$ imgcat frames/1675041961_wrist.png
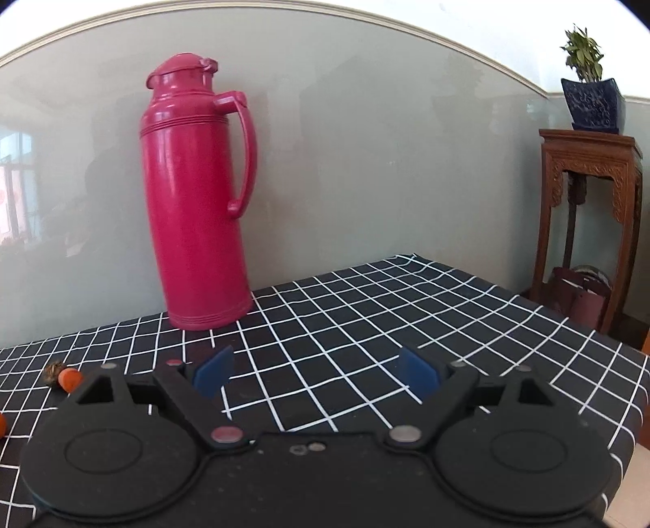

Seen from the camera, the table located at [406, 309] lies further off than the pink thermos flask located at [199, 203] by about 5.5 centimetres.
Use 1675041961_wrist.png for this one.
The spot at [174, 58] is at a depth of 30.2 centimetres.
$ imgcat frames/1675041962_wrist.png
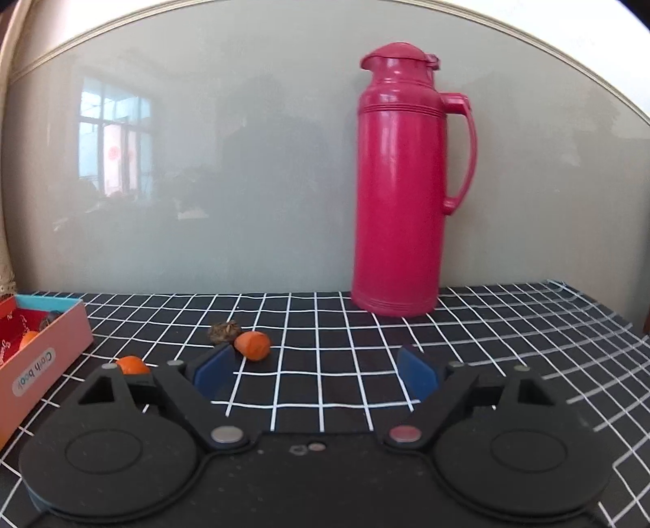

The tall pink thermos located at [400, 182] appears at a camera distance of 36.5 centimetres.
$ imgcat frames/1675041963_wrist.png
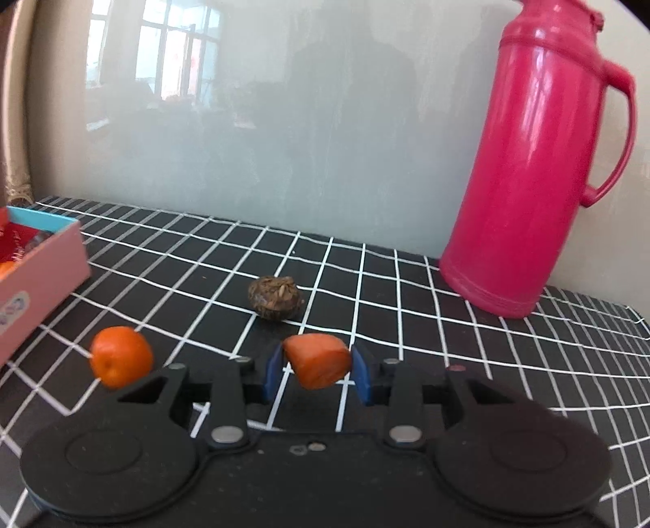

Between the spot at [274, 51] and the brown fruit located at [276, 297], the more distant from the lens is the spot at [274, 51].
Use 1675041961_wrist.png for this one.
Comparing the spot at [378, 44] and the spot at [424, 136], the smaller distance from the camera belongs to the spot at [378, 44].
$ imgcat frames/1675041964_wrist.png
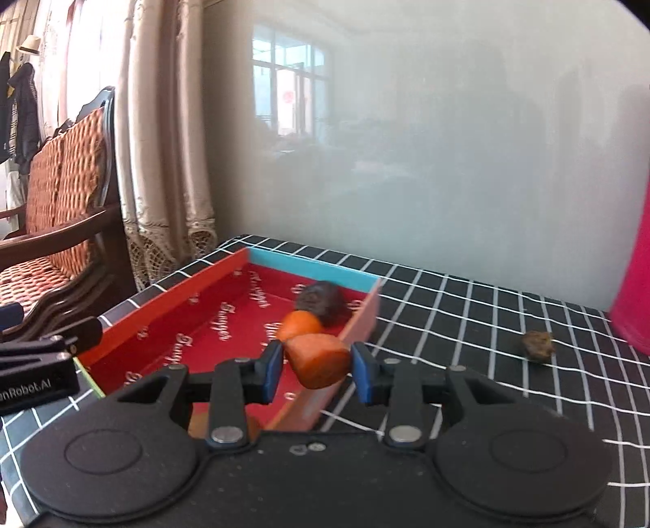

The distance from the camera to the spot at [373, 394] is 9.1 centimetres.
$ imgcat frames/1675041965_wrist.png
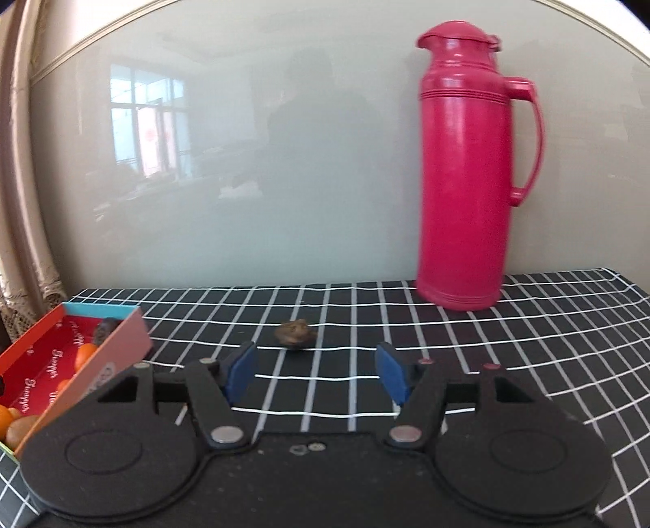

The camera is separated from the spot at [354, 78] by 38.1 centimetres.
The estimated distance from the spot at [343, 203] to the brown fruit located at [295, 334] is 23.1 centimetres.
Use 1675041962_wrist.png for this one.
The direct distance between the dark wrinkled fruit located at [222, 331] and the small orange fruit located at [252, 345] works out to 4.4 centimetres.
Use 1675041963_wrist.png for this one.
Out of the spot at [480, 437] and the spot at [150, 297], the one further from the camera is the spot at [150, 297].
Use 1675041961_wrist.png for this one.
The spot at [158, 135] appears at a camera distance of 31.8 centimetres.
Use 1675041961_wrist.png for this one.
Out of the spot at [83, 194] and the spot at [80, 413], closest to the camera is the spot at [80, 413].
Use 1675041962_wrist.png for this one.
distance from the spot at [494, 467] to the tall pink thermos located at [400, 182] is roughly 36.6 centimetres
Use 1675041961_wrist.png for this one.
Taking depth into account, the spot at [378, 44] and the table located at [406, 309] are 55.6 centimetres apart.
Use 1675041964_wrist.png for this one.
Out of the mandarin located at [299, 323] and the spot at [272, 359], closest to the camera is the spot at [272, 359].
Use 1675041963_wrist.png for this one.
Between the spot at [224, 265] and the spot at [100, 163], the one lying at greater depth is the spot at [100, 163].
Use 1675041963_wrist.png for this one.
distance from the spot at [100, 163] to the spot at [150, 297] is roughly 35.2 centimetres
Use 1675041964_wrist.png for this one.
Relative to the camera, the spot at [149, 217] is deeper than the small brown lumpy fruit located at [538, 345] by 28.5 centimetres.
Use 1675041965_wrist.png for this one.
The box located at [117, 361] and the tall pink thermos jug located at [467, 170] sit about 45.8 centimetres from each other.
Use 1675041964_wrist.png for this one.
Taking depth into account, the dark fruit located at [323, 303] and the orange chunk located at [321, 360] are 18.7 centimetres apart.
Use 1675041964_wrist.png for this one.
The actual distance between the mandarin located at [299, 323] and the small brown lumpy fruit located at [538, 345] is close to 24.5 centimetres.
